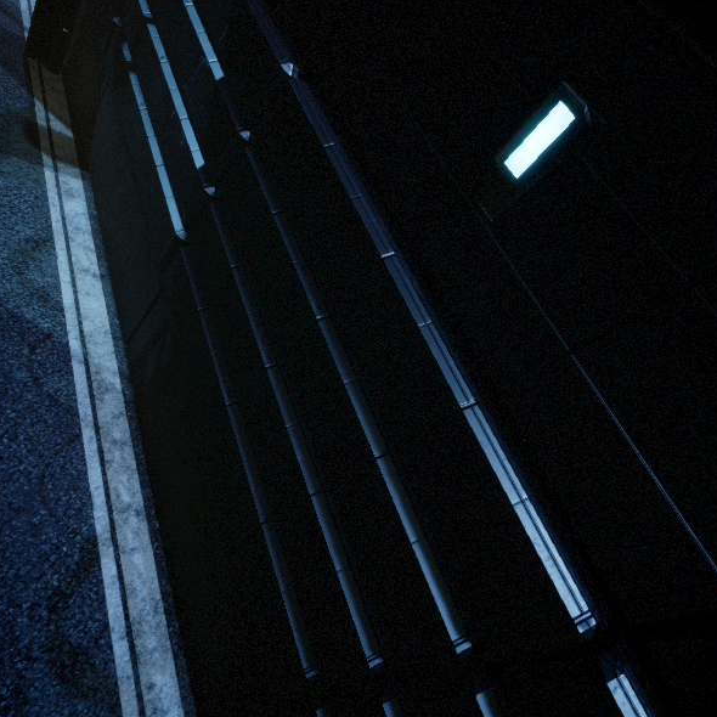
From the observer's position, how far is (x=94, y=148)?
30.9 ft

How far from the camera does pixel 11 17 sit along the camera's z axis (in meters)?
10.8

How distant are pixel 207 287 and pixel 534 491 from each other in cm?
467

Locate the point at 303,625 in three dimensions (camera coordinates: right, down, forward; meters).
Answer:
(-0.57, 2.78, 3.99)

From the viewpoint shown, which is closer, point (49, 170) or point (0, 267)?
point (0, 267)

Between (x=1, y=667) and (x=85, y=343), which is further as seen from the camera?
(x=85, y=343)

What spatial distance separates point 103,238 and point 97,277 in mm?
1071

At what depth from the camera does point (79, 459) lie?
6.21 m

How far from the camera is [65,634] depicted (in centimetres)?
501

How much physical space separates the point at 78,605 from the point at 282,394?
4.27 m

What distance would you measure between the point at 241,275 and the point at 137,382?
12.2 feet

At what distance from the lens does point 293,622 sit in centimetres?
400

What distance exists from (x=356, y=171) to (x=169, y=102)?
4.41 meters

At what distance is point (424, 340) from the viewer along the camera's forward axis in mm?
3163

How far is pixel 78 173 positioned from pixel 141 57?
365 centimetres

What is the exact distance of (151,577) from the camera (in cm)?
598

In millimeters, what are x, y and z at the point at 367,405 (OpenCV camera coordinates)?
(89, 441, 3617)

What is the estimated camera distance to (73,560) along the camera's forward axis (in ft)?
18.0

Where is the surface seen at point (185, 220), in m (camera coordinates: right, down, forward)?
(-2.58, -2.05, 5.90)

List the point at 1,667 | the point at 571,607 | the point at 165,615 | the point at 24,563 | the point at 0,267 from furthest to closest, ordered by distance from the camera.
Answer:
1. the point at 0,267
2. the point at 165,615
3. the point at 24,563
4. the point at 1,667
5. the point at 571,607

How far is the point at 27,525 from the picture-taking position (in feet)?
17.6

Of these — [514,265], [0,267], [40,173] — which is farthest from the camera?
[40,173]
